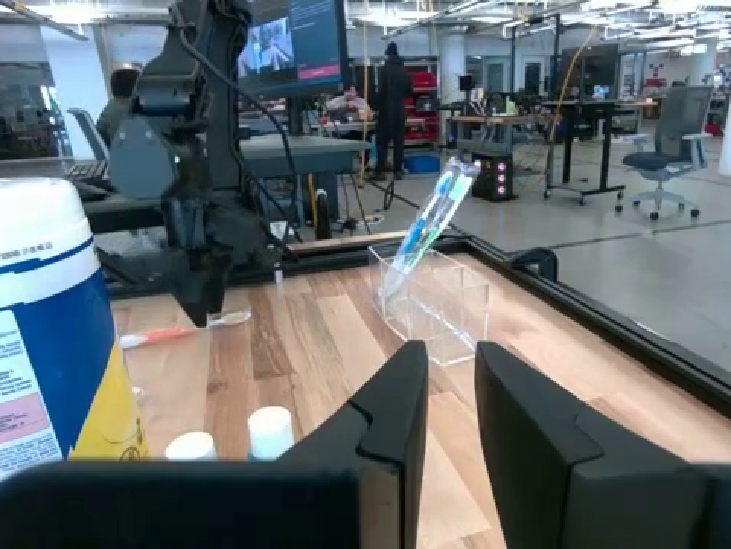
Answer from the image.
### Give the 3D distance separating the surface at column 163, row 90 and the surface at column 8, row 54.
approx. 546.8 cm

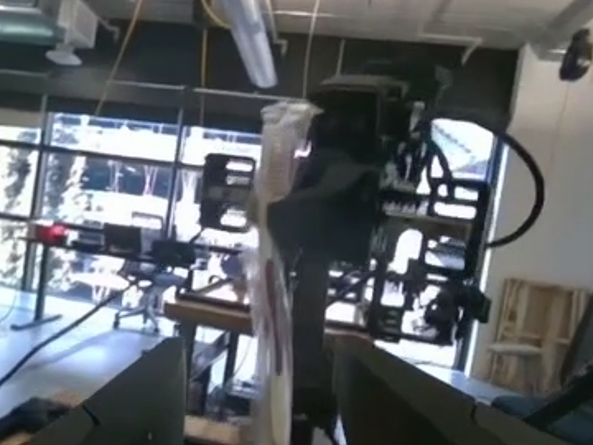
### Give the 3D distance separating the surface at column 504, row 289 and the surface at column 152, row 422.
approx. 492.2 cm

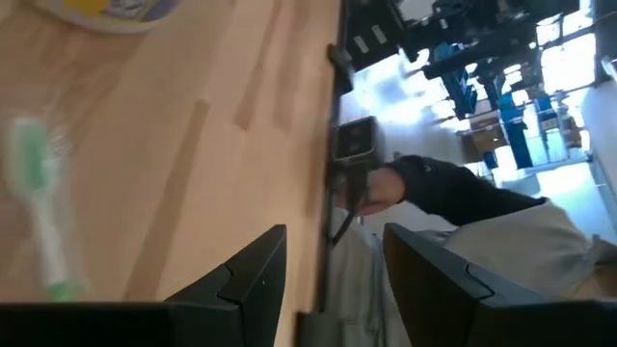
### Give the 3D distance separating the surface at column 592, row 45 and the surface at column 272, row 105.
approx. 370.9 cm

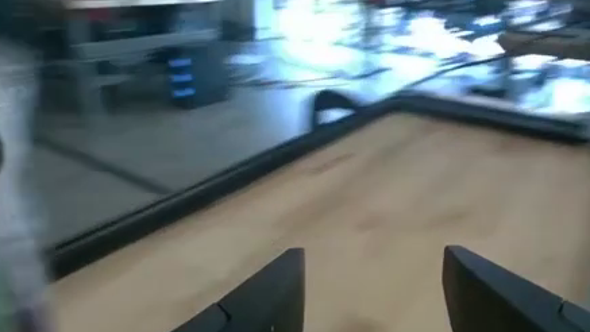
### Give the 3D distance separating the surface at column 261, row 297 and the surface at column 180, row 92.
approx. 388.9 cm

